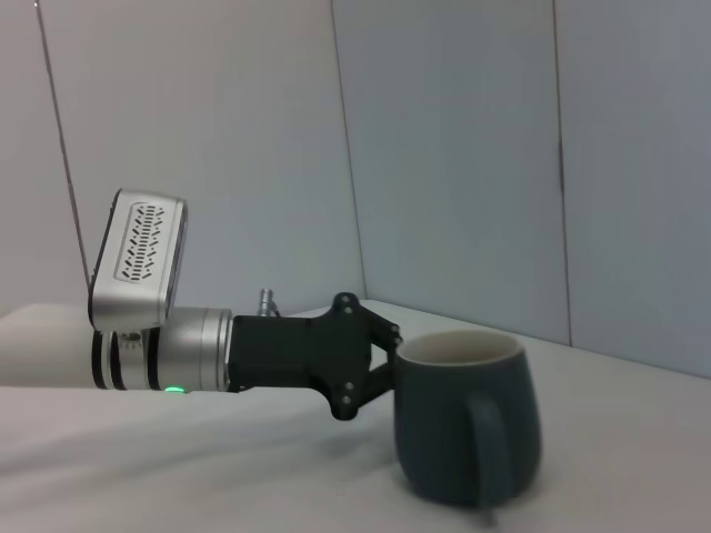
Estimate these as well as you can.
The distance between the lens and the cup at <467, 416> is 15 in.
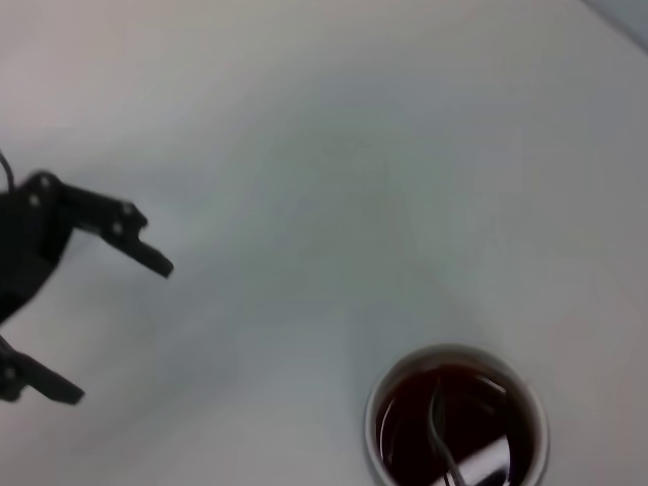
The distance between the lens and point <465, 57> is 18 in.
